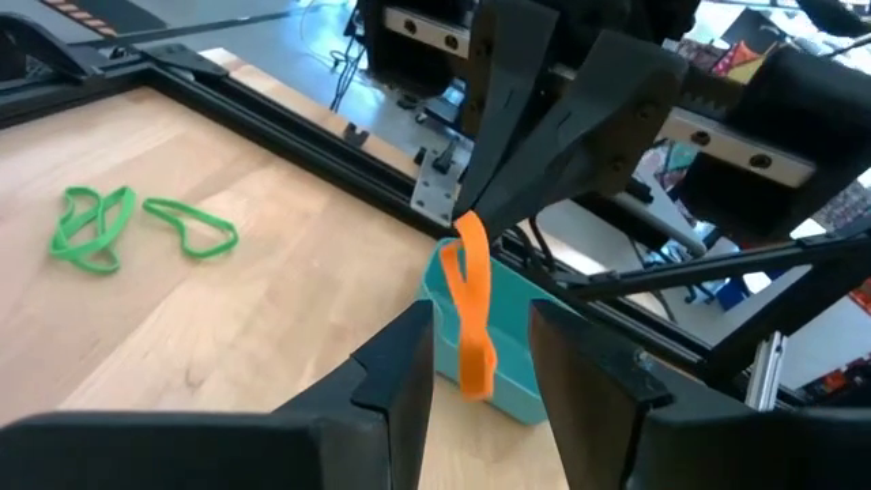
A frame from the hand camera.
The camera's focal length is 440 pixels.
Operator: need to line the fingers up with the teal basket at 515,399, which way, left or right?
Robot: My answer: right.
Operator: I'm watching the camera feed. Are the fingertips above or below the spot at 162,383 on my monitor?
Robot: The fingertips appear above the spot at 162,383 in the image.
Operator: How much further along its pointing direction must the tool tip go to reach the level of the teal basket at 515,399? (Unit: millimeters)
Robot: About 166 mm along the axis.
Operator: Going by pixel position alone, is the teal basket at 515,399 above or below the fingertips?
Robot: In the image, the teal basket at 515,399 is below the fingertips.
